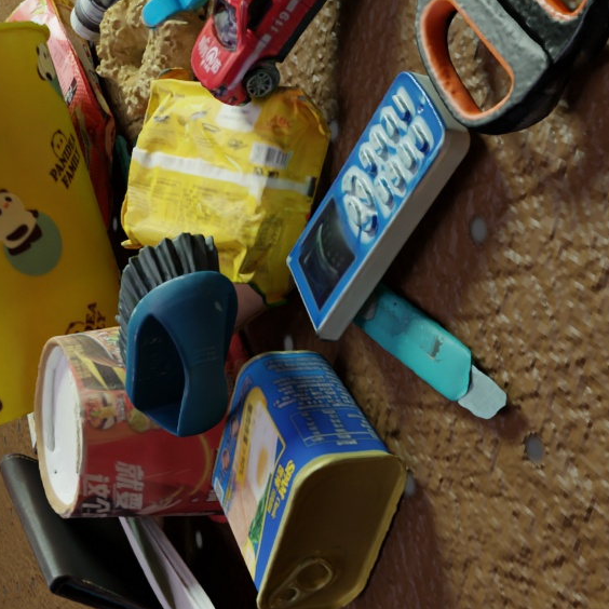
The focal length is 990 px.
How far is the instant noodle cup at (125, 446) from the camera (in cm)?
61.7
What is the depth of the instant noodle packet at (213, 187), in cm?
53.3
